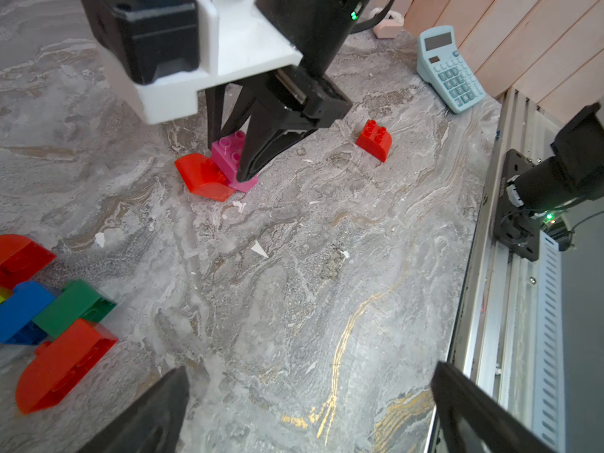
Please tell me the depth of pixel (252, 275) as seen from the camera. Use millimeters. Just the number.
237

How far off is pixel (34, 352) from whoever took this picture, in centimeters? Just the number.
17.9

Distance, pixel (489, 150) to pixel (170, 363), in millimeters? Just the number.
527

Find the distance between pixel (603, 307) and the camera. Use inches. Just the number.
13.7

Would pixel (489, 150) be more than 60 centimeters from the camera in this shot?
No

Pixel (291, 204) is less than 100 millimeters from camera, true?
No

